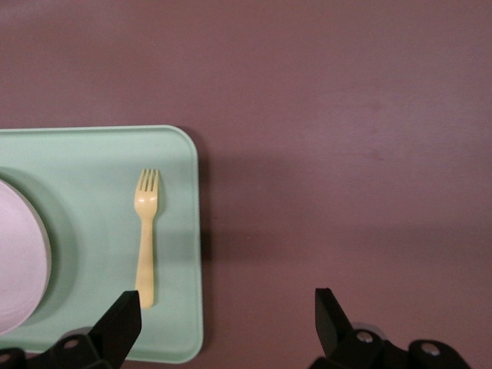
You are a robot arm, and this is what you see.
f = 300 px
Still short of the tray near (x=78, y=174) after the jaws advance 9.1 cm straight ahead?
yes

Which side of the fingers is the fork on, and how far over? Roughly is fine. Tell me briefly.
For the fork: 9 cm to the left.

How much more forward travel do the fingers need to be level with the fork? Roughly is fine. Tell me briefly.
Roughly 16 cm ahead of the tips.

